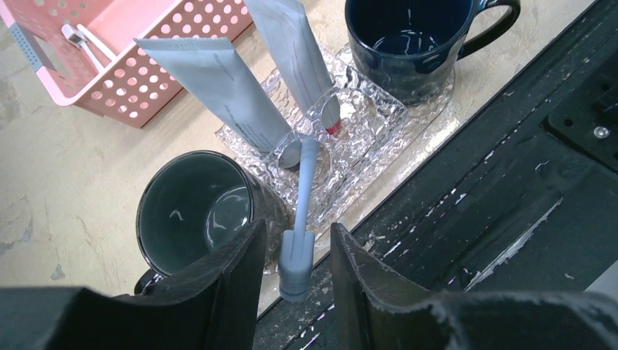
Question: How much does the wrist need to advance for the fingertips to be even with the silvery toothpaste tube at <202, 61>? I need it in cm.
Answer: 5.4 centimetres.

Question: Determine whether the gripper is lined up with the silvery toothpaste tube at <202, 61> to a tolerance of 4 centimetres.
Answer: Nope.

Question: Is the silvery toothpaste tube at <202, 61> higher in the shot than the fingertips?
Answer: Yep.

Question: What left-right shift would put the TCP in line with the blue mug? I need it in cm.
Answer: 9.4 centimetres to the right.

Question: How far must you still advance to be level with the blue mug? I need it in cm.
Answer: 21.5 centimetres.

